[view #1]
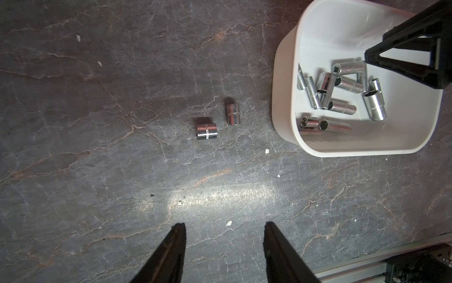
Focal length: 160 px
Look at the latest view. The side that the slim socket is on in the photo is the right.
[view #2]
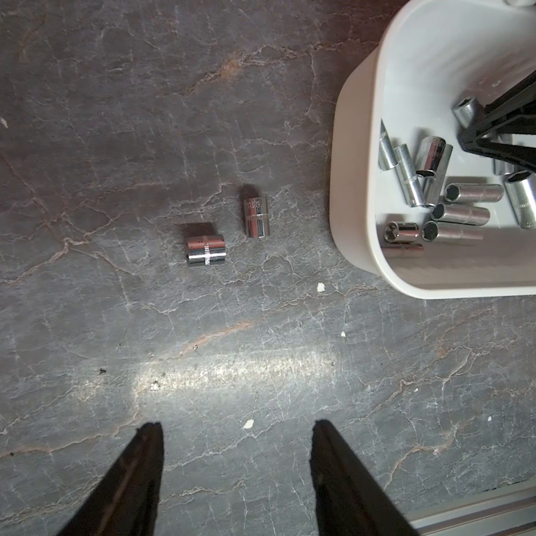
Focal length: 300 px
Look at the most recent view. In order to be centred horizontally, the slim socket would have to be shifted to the left.
